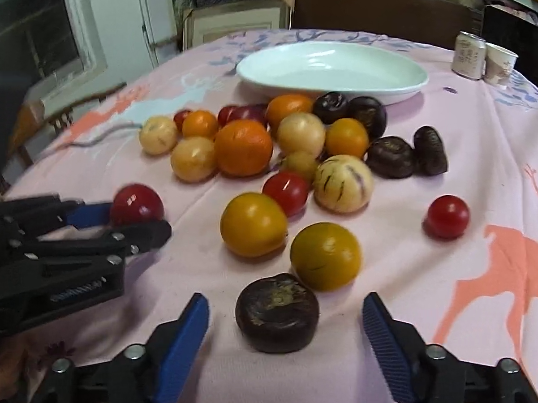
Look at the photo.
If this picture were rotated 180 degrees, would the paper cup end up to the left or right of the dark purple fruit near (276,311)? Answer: left
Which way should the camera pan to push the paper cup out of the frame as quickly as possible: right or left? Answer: left
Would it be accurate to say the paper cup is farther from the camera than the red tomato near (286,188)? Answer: yes
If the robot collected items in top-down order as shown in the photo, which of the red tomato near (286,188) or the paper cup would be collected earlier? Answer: the paper cup
